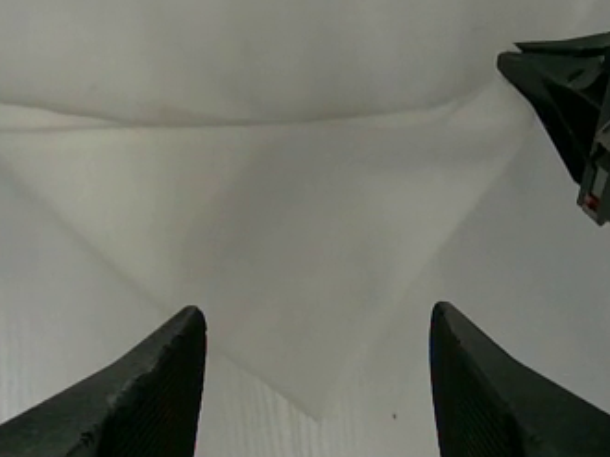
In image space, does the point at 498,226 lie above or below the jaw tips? above
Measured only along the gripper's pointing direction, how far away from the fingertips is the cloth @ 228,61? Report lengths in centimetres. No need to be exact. about 24 centimetres
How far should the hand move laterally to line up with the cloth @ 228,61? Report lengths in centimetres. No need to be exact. 5 centimetres left
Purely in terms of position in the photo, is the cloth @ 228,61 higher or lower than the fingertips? higher
